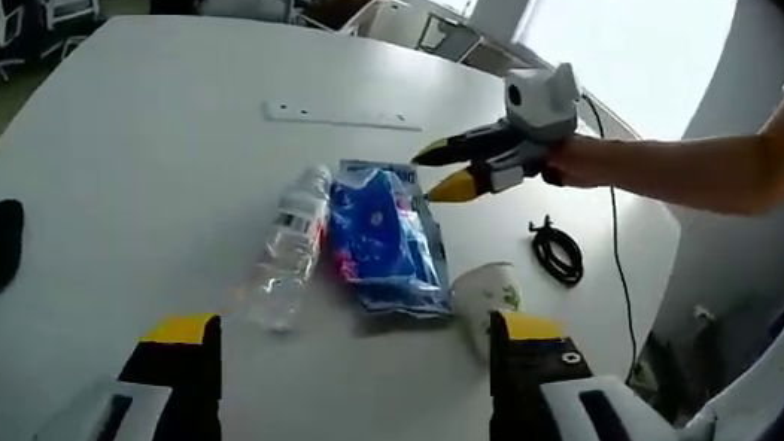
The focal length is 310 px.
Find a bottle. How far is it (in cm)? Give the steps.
Pixel: (285, 249)
Opposite edges: (268, 236), (318, 256)
Apparent size = √((318 - 268)² + (256 - 236)²) = 54 px
Physical size ≈ 4.3 cm
Distance = focal length · physical size / apparent size = 310 · 4.3 / 54 = 24.7 cm
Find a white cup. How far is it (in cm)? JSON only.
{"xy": [485, 300], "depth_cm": 25.5}
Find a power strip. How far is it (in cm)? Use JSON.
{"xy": [339, 115], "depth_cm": 53.3}
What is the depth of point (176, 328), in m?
0.083
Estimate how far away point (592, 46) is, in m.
1.838
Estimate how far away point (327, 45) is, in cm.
85.3
